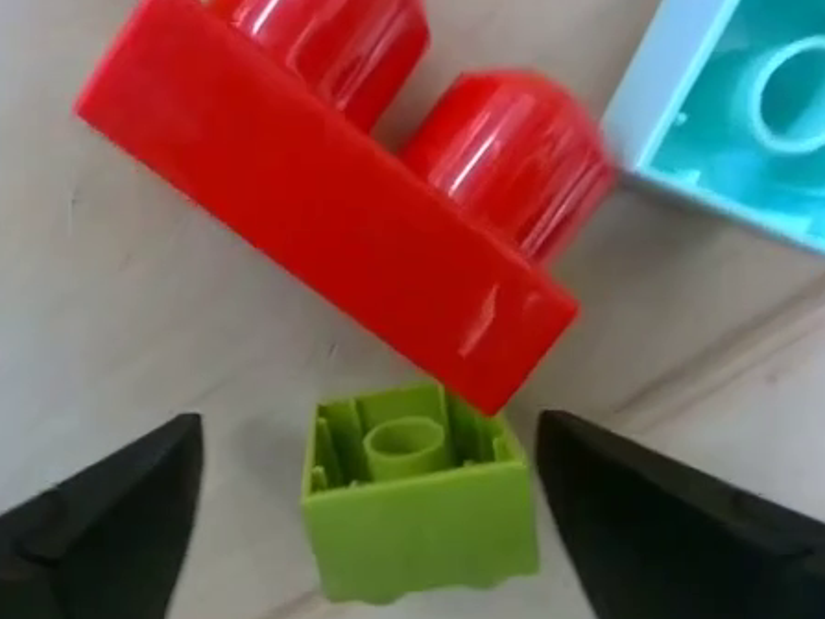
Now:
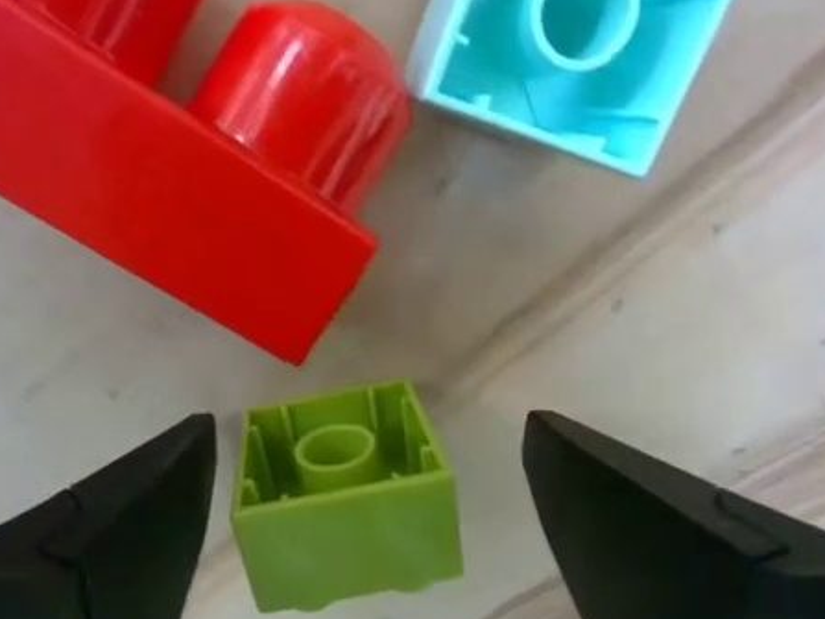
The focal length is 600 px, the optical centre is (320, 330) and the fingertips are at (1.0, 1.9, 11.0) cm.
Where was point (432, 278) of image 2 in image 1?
[588, 334]
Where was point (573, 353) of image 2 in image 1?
[719, 420]
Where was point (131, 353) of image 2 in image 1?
[285, 380]
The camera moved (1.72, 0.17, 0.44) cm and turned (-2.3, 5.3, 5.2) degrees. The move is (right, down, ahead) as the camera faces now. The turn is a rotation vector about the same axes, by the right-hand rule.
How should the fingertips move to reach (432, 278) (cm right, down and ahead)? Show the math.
In image 1: (588, 334)
Lens distortion: small
Without the rotation = (588, 334) rotated by (2.3, -5.3, -5.2) degrees = (522, 289)
Disparity in x = 522 - 432 = 90 px
Pixels from centre = 522 - 320 = 202 px
Depth = (focal length * move right - pixels from centre * move ahead) / disparity = (600 * 1.72 - 202 * 0.44) / 90 = (1032 - 88.88) / 90 = 943.12 / 90 = 10.5 cm
Right of the camera = (x - centre x) * depth / focal length = (432 - 320) * 10.5 / 600 = 2.0 cm
Down from the camera = (y - centre y) * depth / focal length = (278 - 330) * 10.5 / 600 = -0.9 cm
From the fingertips = (right, down, depth) - fingertips = (2.0, -0.9, 10.5) - (1.0, 1.9, 11.0) = (1.0, -2.8, -0.5) cm
If I closed now, would that point be between the fingertips? no
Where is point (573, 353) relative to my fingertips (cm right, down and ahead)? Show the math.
In image 1: (719, 420)
Lens distortion: small
Without the rotation = (719, 420) rotated by (2.3, -5.3, -5.2) degrees = (647, 359)
Disparity in x = 647 - 573 = 74 px
Pixels from centre = 647 - 320 = 327 px
Depth = (focal length * move right - pixels from centre * move ahead) / disparity = (600 * 1.72 - 327 * 0.44) / 74 = (1032 - 143.88) / 74 = 888.12 / 74 = 12.0 cm
Right of the camera = (x - centre x) * depth / focal length = (573 - 320) * 12.0 / 600 = 5.1 cm
Down from the camera = (y - centre y) * depth / focal length = (353 - 330) * 12.0 / 600 = 0.5 cm
From the fingertips = (right, down, depth) - fingertips = (5.1, 0.5, 12.0) - (1.0, 1.9, 11.0) = (4.1, -1.4, 1.0) cm
If I closed now, would that point be between the fingertips? maybe
